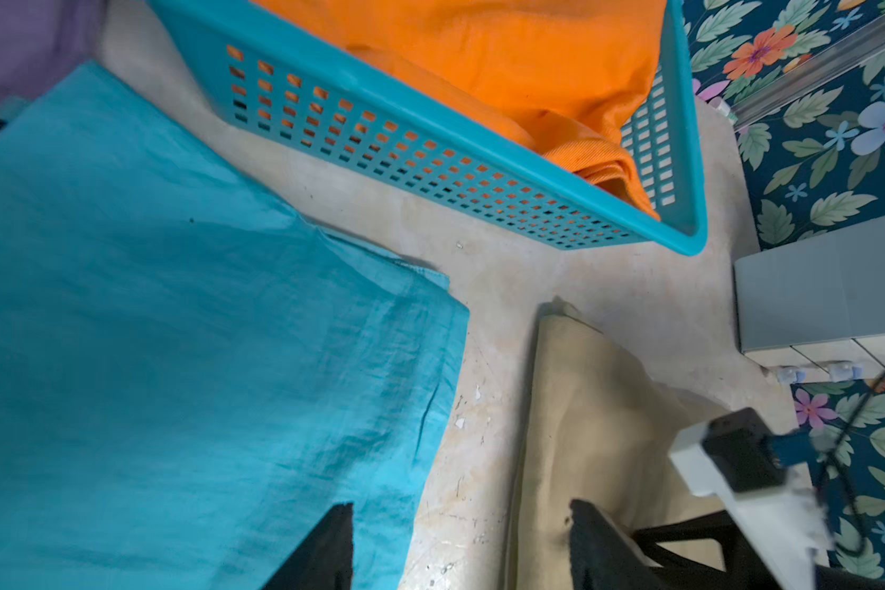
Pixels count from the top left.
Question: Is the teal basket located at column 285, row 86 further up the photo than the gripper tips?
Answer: Yes.

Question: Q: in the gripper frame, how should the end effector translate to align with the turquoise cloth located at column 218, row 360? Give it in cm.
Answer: 11.4 cm to the left, 0.0 cm up.

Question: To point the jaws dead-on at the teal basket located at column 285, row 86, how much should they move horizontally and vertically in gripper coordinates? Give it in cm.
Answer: 7.8 cm to the left, 10.1 cm up.

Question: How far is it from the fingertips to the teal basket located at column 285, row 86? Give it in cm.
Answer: About 16.8 cm.

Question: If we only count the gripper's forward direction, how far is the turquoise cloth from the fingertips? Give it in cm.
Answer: About 7.1 cm.

